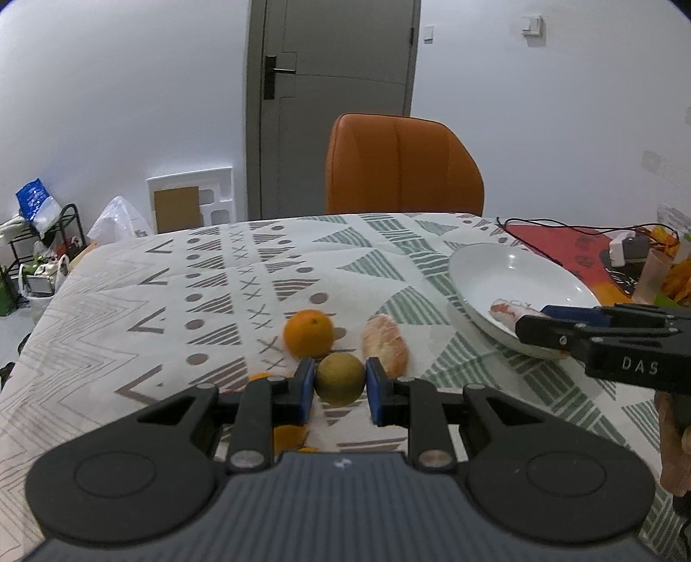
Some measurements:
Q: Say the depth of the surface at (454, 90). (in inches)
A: 46.8
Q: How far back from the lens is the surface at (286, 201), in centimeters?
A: 165.7
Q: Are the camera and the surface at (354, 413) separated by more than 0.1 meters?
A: yes
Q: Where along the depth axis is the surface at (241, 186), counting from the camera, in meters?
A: 1.538
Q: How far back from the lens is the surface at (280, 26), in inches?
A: 44.4
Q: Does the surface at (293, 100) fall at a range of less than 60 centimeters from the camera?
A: no
